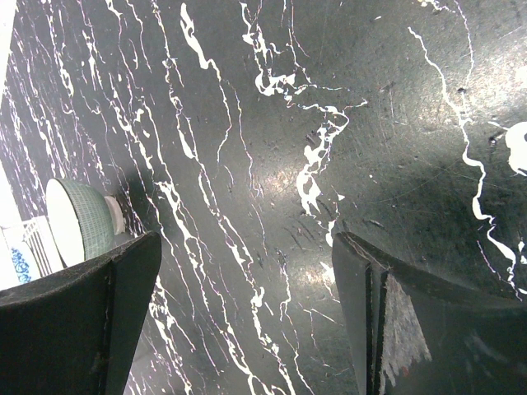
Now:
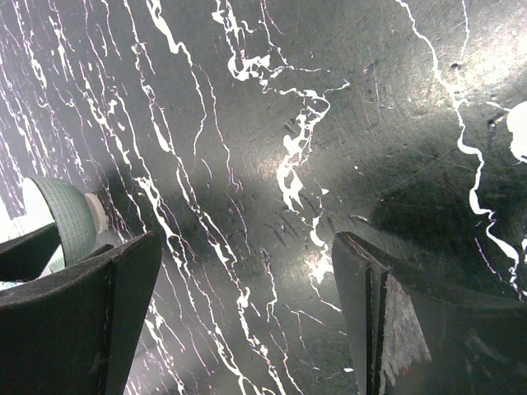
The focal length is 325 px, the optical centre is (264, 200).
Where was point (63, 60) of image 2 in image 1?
[93, 71]
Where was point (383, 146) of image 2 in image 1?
[396, 157]
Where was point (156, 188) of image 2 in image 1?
[177, 192]
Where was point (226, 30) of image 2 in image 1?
[255, 50]
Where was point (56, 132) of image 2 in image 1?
[79, 138]
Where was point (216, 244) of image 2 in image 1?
[234, 246]
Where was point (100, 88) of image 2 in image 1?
[128, 97]
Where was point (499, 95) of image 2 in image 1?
[499, 116]
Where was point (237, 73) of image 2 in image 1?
[263, 89]
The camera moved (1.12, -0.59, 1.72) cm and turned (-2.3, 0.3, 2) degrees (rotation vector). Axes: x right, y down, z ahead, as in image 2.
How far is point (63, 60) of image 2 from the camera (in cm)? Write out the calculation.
Same point in image 1: (93, 71)
Lens distortion: small
Without the rotation = (93, 71) rotated by (2.3, -0.3, -2) degrees = (83, 62)
Shift in x = 83 − 63 = 20 px
Pixels from centre = 83 − 264 = -181 px
Depth = (focal length × move right − pixels from centre × move ahead) / shift = (325 × 1.12 − (-181) × 1.72) / 20 = (364 − (-311.32)) / 20 = 675.32 / 20 = 33.8 cm
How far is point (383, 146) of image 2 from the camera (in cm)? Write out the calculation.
Same point in image 1: (396, 157)
Lens distortion: small
Without the rotation = (396, 157) rotated by (2.3, -0.3, -2) degrees = (393, 139)
Shift in x = 393 − 383 = 10 px
Pixels from centre = 393 − 264 = 129 px
Depth = (focal length × move right − pixels from centre × move ahead) / shift = (325 × 1.12 − 129 × 1.72) / 10 = (364 − 221.88) / 10 = 142.12 / 10 = 14.2 cm
